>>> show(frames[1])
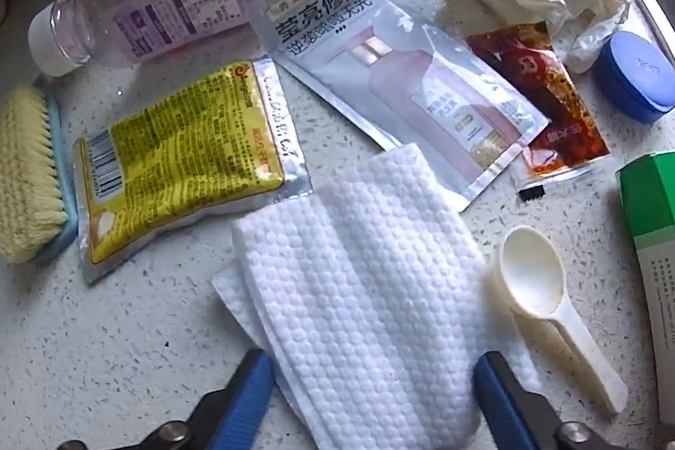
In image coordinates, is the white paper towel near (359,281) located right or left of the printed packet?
Right.
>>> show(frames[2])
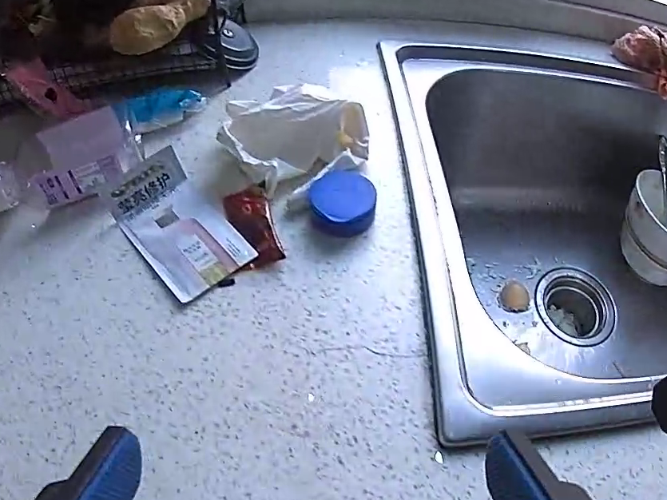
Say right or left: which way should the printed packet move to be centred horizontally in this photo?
Right.
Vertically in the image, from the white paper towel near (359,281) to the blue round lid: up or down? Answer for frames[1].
Up.
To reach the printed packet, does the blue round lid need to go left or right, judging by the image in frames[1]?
Left.
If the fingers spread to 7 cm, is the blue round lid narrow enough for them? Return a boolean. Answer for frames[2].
True
